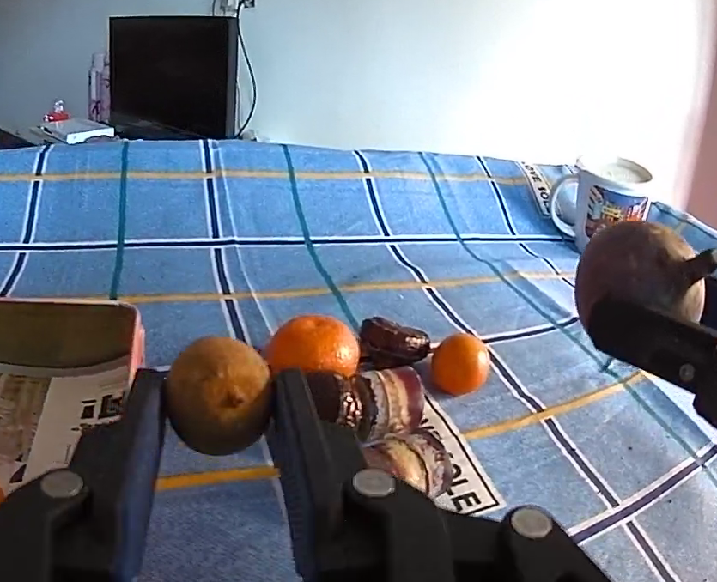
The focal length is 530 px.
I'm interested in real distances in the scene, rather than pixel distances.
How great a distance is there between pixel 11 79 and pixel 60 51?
93.6 cm

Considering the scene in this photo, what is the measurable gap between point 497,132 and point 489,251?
36.34 inches

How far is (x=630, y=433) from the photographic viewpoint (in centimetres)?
27.8

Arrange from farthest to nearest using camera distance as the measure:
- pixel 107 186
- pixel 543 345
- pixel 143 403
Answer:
pixel 107 186, pixel 543 345, pixel 143 403

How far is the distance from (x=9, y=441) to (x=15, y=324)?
0.06m

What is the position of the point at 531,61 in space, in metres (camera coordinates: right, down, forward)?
(0.467, -0.551, 1.188)

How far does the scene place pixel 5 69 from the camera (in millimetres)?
2960

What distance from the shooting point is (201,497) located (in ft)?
0.65

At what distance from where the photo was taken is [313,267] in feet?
1.34

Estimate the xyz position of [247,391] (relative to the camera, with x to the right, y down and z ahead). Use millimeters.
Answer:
(-23, 21, 107)

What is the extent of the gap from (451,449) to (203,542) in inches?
5.02

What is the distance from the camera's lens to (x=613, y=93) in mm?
1103

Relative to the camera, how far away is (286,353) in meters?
0.26

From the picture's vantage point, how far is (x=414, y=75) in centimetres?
137.7

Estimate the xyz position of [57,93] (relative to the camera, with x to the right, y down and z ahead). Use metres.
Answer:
(-1.728, -1.171, 2.555)

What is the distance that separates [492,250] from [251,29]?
1.50 meters

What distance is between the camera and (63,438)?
20.4 cm

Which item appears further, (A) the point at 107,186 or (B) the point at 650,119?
(B) the point at 650,119

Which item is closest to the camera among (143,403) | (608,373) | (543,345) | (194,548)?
(143,403)

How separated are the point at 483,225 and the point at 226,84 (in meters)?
1.30

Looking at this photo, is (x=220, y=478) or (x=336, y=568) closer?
(x=336, y=568)

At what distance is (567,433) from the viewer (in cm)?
27.4

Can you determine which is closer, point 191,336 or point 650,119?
point 191,336
